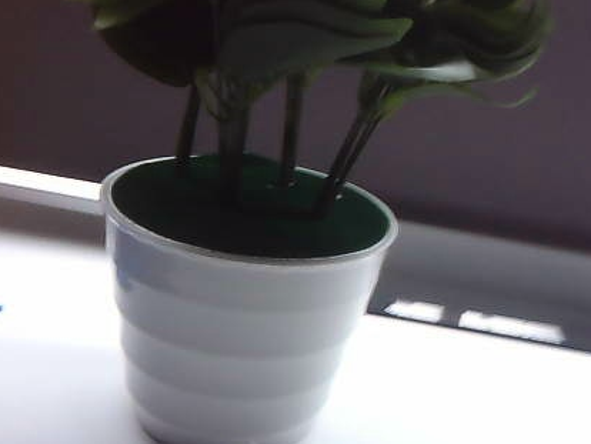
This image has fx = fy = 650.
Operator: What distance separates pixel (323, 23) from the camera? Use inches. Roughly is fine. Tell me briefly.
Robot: The camera sees pixel (323, 23) at a depth of 10 inches.
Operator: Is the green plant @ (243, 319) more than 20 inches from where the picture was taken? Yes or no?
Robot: No
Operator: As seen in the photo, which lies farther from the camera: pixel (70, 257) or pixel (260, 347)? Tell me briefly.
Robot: Given pixel (70, 257) and pixel (260, 347), the farther one from the lens is pixel (70, 257).
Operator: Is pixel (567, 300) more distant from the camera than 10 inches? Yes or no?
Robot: Yes
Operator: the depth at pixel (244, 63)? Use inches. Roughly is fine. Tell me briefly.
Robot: From the viewpoint of this photo, pixel (244, 63) is 11 inches away.
